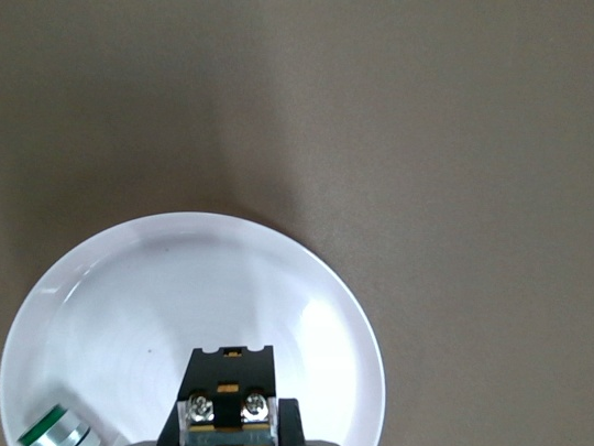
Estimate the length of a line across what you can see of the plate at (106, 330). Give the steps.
Actual size: about 17.4 cm
Edge pixels: (5, 347), (373, 335)
Size in pixels = sqrt((373 - 5)^2 + (347 - 335)^2) = 368 px
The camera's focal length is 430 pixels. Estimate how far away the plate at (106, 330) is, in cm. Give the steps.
Distance from the camera = focal length * actual size / size in pixels = 430 * 17.4 / 368 = 20.3 cm
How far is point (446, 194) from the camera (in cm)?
21.0
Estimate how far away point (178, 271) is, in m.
0.21
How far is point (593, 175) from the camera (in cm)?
21.1
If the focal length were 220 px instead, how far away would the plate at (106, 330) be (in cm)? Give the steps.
Distance from the camera = focal length * actual size / size in pixels = 220 * 17.4 / 368 = 10.4 cm
